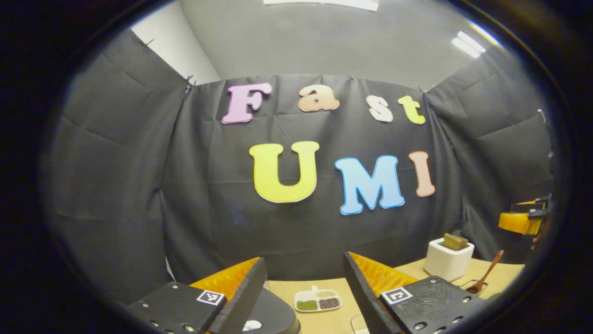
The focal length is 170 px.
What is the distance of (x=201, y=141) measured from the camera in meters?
0.902

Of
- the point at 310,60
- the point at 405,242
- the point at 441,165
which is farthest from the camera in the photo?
the point at 310,60

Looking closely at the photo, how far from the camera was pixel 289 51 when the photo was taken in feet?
6.277

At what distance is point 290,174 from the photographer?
881 millimetres

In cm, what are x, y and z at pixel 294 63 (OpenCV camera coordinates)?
(-6.0, -179.7, 212.9)

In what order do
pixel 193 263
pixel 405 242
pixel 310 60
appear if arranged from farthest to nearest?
pixel 310 60 → pixel 405 242 → pixel 193 263

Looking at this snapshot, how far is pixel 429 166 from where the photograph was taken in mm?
889

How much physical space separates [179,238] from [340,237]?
87.7 centimetres

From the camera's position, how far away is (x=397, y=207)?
2.660 feet

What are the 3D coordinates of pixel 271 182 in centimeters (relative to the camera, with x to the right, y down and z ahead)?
(-12.5, 8.9, 84.5)

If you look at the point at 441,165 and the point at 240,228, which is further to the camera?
the point at 441,165

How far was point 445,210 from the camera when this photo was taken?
0.797 meters

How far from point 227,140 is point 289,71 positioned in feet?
6.842

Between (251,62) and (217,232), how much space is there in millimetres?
2711

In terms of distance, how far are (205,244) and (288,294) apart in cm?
50.5

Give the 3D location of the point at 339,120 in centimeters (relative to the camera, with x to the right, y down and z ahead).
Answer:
(24.8, -31.2, 93.9)

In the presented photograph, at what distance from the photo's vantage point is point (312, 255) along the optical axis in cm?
74.6

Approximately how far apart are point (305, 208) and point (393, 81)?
2.779m

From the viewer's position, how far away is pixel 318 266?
73.0cm

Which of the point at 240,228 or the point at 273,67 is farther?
the point at 273,67

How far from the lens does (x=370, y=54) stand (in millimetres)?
1722

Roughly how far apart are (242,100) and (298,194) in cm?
77.0

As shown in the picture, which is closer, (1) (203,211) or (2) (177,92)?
(1) (203,211)
